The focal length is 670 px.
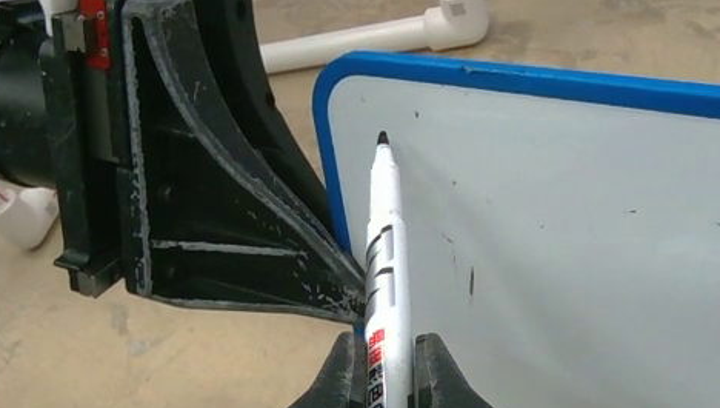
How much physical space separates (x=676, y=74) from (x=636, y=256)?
34.5 centimetres

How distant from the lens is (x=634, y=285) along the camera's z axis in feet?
0.53

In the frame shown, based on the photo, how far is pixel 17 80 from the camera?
0.22 metres

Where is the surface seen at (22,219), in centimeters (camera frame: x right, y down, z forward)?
(-27.6, 1.4, 56.3)

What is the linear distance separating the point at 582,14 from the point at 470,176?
16.24 inches

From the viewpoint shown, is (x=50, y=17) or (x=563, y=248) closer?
(x=563, y=248)

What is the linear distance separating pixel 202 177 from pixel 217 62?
0.128 ft

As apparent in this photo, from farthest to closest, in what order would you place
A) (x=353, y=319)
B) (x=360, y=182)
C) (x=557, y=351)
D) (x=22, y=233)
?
(x=22, y=233)
(x=353, y=319)
(x=360, y=182)
(x=557, y=351)

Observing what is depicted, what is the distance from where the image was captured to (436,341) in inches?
5.21

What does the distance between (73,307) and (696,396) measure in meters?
0.46

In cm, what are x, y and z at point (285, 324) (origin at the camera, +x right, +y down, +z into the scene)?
(-4.7, 7.7, 42.3)

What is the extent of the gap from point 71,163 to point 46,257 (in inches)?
15.69

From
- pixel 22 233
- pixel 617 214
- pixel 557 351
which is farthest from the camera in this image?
pixel 22 233

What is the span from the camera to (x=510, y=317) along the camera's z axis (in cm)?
19.0

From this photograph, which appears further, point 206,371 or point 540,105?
point 206,371

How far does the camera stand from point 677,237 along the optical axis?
0.15 m

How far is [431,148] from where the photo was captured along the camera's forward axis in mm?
184

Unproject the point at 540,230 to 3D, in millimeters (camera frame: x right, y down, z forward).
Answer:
(47, 7, 171)

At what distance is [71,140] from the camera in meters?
0.21

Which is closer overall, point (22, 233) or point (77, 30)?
point (77, 30)

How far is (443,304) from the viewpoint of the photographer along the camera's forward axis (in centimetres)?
20.5

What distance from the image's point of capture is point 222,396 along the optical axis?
1.316 ft

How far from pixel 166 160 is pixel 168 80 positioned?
0.102 ft
